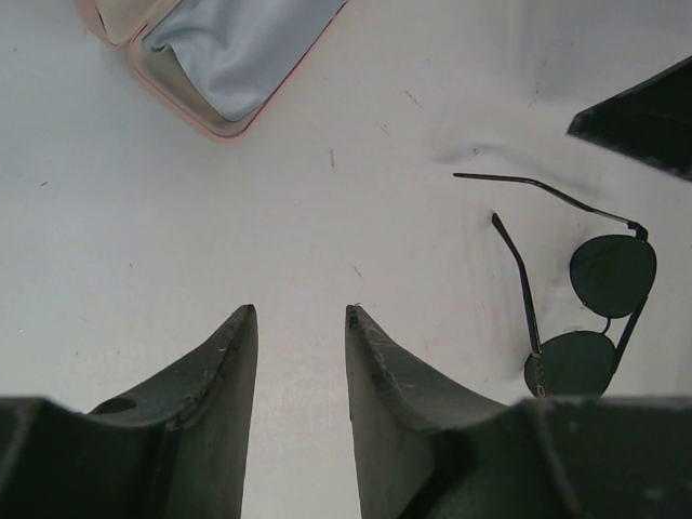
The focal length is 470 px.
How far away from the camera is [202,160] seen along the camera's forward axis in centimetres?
24.2

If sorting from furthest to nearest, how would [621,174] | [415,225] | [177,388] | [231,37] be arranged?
[621,174] → [415,225] → [231,37] → [177,388]

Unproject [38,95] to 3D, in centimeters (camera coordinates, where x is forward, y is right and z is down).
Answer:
(20.6, -14.5, -7.8)

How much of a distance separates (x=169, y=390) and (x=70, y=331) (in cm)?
18.0

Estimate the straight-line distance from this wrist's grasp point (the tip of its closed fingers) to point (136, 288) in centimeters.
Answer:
12.8

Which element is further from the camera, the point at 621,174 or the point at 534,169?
the point at 621,174

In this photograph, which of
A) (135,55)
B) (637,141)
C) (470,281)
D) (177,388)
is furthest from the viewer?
(470,281)

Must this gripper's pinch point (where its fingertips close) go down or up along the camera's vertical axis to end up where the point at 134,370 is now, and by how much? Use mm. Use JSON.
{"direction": "down", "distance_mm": 41}

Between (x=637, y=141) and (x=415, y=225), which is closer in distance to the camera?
(x=637, y=141)

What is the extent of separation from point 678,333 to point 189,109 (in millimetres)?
447

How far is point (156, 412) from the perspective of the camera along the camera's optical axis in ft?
0.22

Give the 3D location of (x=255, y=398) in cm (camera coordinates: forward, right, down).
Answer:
(26.9, -5.4, 8.2)

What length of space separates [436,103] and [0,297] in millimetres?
269

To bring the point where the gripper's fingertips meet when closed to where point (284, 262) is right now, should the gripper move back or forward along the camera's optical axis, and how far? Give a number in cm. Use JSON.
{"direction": "forward", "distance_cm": 12.0}

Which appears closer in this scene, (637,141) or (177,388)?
(177,388)

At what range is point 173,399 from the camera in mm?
74

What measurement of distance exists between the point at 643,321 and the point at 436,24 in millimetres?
302

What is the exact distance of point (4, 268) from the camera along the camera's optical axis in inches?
8.14

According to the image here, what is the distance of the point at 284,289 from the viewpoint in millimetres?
270

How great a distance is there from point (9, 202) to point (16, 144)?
1.09 inches

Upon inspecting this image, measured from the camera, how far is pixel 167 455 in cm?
5.0

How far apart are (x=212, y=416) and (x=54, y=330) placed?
19.2 centimetres

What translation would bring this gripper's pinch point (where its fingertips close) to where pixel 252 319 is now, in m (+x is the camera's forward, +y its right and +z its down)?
(-0.014, -0.013, -0.001)

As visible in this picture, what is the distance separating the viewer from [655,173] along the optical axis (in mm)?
399

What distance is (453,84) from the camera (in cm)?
30.6

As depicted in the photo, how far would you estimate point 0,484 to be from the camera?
28 millimetres

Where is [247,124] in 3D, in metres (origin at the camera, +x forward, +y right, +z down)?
(0.236, -0.051, -0.069)
